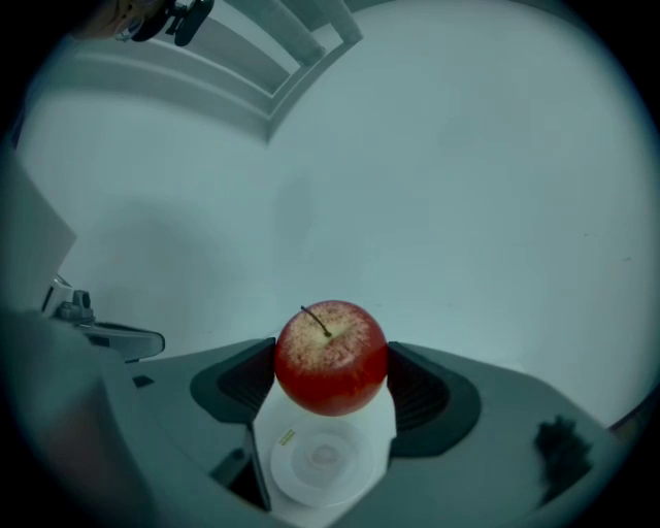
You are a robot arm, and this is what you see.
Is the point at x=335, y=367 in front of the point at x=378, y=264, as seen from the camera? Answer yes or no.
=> yes
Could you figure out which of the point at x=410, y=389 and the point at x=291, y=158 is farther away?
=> Between the point at x=410, y=389 and the point at x=291, y=158, the greater distance from the camera belongs to the point at x=291, y=158.
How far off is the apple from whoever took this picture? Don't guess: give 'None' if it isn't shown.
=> The apple is at a depth of 7.1 centimeters.
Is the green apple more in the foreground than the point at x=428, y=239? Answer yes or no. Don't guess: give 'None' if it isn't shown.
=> None
